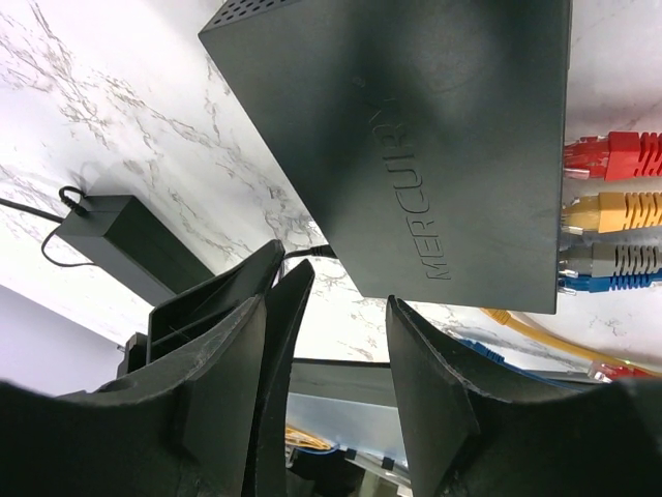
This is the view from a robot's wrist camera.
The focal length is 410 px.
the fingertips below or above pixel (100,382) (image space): Above.
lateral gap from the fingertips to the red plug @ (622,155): Right by 0.09m.
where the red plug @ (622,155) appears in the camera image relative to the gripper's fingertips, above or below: Above.
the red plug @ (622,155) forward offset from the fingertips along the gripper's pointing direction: 0.02m.
